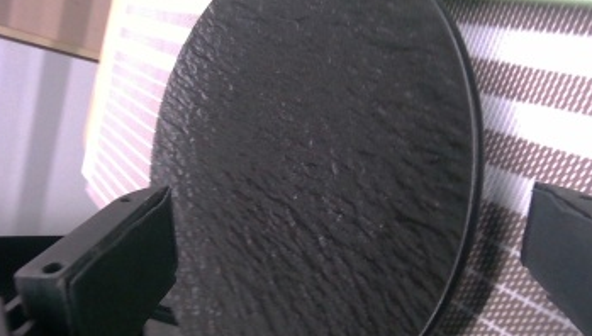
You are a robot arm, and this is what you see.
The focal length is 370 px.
Judging by eye, pixel (44, 121) is one hundred twenty-three centimetres from the camera.
The plate near (316, 169) and pixel (7, 148) are one hundred thirty-seven centimetres apart.
From the viewpoint of this photo, pixel (299, 2) is seventeen centimetres away.
Of the plate near (316, 169) and pixel (211, 92), the one with the larger depth is pixel (211, 92).
The image puts pixel (179, 65) at a depth of twenty-three centimetres.
Of pixel (505, 189) and pixel (133, 123), the one sitting further away is pixel (133, 123).
Pixel (7, 148) sits one hundred nineteen centimetres from the camera.
In the real scene, pixel (211, 92) and pixel (133, 123) are separated by fifteen centimetres, point to point.
